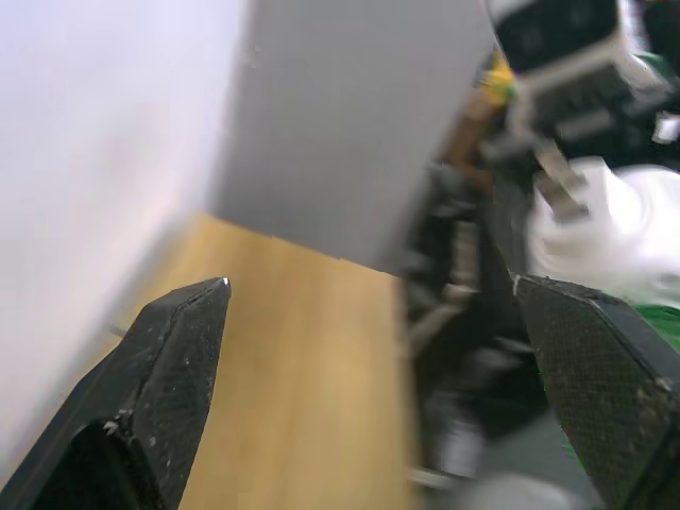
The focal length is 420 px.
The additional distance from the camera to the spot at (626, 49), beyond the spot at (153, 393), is 3.8 inches.
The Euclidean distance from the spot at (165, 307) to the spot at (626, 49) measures 7.3 inches.
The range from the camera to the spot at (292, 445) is 14.1 inches.
